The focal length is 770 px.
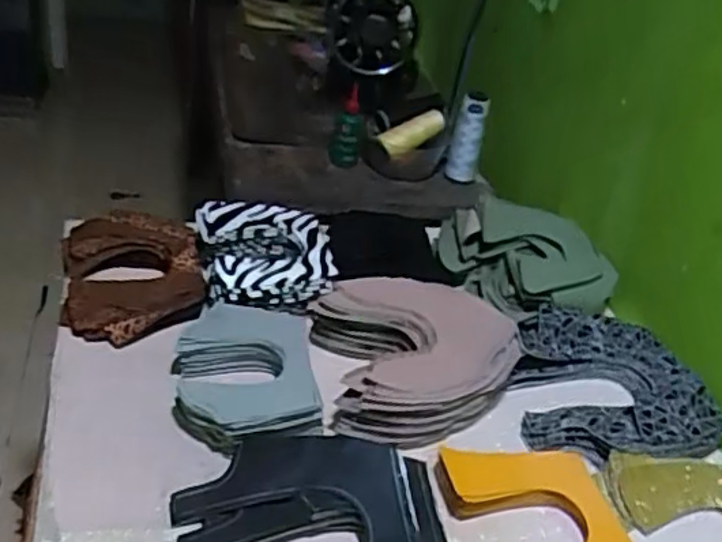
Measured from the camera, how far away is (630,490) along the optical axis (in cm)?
63.4

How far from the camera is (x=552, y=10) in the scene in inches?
40.80

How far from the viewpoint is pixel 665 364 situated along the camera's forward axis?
764mm

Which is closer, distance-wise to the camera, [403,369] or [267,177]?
[403,369]

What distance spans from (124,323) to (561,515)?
43.0cm

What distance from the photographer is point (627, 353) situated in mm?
780

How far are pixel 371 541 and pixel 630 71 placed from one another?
585mm

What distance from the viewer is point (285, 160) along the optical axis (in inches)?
43.08

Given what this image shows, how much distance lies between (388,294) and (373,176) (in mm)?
357

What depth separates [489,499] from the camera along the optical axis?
62.2cm

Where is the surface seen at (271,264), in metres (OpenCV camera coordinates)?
(-0.091, -0.006, 0.790)

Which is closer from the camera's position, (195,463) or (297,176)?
(195,463)

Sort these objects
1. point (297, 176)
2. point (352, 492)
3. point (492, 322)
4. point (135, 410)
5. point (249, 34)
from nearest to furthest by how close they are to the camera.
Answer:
point (352, 492), point (135, 410), point (492, 322), point (297, 176), point (249, 34)

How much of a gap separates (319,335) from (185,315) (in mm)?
131

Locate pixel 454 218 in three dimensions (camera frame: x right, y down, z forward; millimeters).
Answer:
(106, -60, 878)

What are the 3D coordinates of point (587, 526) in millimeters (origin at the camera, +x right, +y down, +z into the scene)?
(179, 201, 609)

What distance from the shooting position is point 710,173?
2.464ft

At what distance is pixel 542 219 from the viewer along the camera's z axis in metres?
0.90

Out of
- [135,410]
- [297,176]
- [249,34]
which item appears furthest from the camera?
[249,34]

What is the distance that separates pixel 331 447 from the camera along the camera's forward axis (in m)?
0.62

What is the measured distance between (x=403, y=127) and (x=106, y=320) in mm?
523

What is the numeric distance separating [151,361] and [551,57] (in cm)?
65.8

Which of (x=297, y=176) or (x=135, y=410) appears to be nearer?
(x=135, y=410)
